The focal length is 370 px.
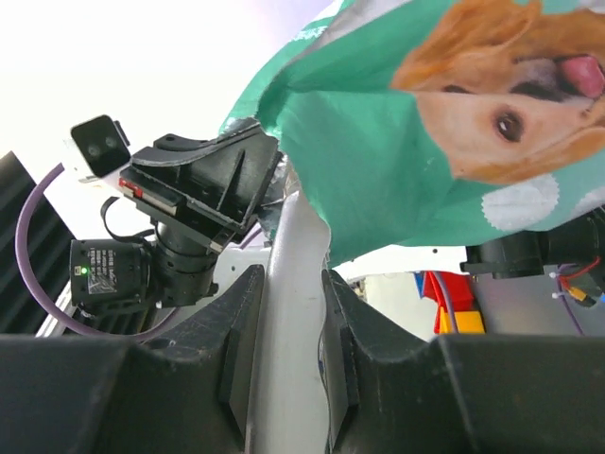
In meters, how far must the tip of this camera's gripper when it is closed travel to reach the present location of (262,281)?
0.023

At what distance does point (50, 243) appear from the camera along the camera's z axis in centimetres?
201.4

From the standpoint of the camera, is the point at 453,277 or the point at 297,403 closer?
the point at 297,403

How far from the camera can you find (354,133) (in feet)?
0.550

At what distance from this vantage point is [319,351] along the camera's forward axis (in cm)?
11.2

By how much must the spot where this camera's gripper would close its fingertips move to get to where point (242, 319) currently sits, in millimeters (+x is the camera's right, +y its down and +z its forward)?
(-11, 4, -60)

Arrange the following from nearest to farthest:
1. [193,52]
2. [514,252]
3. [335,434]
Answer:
[335,434] < [514,252] < [193,52]

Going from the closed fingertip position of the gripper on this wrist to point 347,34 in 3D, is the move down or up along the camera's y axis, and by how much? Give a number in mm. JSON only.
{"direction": "up", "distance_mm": 104}

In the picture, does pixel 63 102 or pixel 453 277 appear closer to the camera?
pixel 63 102

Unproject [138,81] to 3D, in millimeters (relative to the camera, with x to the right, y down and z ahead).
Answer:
(-265, -235, 604)

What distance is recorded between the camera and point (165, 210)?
27.6 centimetres

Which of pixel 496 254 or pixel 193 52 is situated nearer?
pixel 496 254

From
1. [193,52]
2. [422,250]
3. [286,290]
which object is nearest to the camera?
[286,290]

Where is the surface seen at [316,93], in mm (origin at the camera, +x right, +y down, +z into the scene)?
(7, -60, 168)

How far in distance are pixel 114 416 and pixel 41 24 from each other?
0.709 meters

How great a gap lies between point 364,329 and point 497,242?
390 millimetres

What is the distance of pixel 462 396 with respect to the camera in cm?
3.1

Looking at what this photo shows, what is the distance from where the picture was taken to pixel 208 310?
0.310ft

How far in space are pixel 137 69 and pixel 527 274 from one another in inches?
24.55

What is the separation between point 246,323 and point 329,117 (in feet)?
0.354

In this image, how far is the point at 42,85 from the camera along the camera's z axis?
1.992 feet

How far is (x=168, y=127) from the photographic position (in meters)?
0.654

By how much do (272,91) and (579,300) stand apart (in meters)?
0.504

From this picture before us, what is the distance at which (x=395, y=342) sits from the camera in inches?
2.89

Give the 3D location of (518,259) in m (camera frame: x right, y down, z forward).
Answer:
(0.239, 0.037, 0.405)

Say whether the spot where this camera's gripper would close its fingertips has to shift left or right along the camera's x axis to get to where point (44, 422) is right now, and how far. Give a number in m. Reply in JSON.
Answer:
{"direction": "left", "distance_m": 0.017}

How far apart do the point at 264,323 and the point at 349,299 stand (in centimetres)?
3.0
